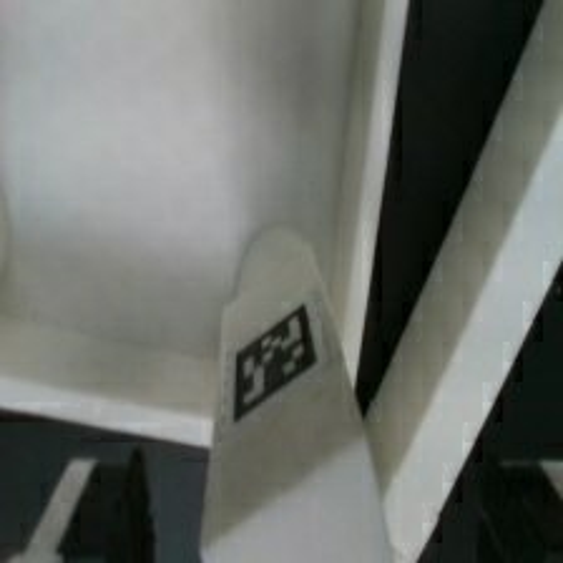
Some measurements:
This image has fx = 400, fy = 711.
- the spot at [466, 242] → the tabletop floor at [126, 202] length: 12.6 centimetres
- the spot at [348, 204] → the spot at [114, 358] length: 9.3 centimetres
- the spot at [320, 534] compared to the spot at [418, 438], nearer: The spot at [320, 534]
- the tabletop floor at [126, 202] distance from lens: 14.6 centimetres
